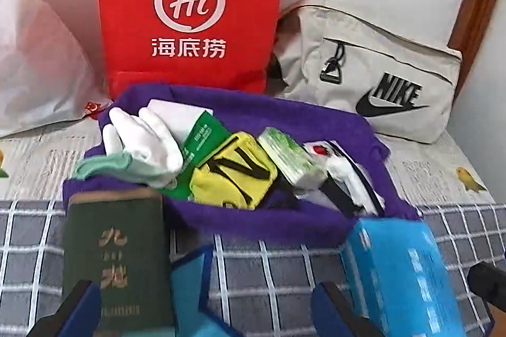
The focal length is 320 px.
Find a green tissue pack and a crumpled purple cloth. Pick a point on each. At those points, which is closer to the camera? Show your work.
Green tissue pack: pixel (288, 155), depth ~ 33.4 cm
Crumpled purple cloth: pixel (264, 224), depth ~ 29.4 cm
Depths: 29.4 < 33.4
Answer: crumpled purple cloth
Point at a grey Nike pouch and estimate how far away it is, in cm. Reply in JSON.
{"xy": [370, 71], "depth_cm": 39.8}
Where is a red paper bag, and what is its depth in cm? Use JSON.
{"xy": [191, 8], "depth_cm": 34.6}
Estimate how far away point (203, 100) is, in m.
0.427
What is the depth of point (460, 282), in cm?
29.0
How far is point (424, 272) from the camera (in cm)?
23.2
